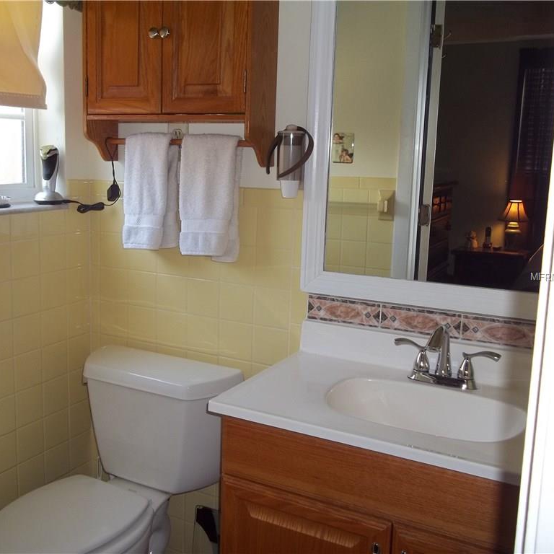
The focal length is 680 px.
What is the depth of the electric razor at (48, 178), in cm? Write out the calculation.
Opposite edges: (49, 145), (48, 204)
Actual size across the line of sight: about 17.4 cm
Apparent size = sqrt((49 - 48)^2 + (204 - 145)^2) = 59 px
Distance from the camera = focal length * actual size / apparent size = 680 * 17.4 / 59 = 200.5 cm
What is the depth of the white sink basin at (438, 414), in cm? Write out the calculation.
Opposite edges: (329, 389), (523, 429)
Actual size across the line of sight: about 41.8 cm
Apparent size = sqrt((523 - 329)^2 + (429 - 389)^2) = 198 px
Distance from the camera = focal length * actual size / apparent size = 680 * 41.8 / 198 = 143.6 cm
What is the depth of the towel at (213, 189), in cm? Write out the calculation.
Opposite edges: (210, 134), (206, 256)
Actual size across the line of sight: about 33.4 cm
Apparent size = sqrt((210 - 206)^2 + (256 - 134)^2) = 122 px
Distance from the camera = focal length * actual size / apparent size = 680 * 33.4 / 122 = 186.2 cm
